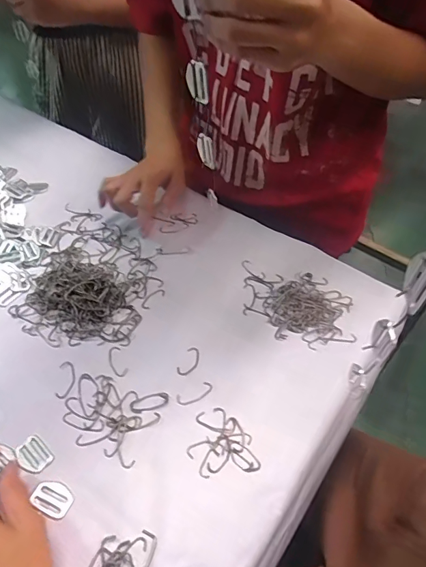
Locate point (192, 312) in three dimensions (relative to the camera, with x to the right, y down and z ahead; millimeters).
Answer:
(-24, 33, 472)

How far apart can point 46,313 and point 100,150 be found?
33.3cm

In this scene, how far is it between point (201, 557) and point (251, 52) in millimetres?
375

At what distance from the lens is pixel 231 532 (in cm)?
33.1

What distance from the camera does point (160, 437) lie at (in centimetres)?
37.7

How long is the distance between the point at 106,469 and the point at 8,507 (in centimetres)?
8.6

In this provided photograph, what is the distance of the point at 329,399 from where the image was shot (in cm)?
39.9

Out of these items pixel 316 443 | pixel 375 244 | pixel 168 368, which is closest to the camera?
pixel 316 443

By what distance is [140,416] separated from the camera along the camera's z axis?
388mm

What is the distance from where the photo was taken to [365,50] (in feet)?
1.215

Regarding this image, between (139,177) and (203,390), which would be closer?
(203,390)

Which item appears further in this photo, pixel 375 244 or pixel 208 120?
pixel 375 244

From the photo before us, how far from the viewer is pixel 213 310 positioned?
477 millimetres

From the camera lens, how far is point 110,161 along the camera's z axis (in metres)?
0.646

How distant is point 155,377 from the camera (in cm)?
41.7

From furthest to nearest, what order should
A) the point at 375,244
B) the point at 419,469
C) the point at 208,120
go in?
the point at 375,244
the point at 208,120
the point at 419,469

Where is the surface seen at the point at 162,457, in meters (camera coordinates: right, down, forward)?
(-0.045, 0.155, 0.366)

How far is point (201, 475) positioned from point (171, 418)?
2.30 inches

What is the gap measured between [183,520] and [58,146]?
23.54 inches

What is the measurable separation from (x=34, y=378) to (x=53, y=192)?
0.991 ft

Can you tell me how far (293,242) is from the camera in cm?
54.7

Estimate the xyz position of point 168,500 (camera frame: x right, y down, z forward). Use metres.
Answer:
(-0.037, 0.181, 0.343)

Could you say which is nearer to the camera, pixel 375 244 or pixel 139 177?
pixel 139 177
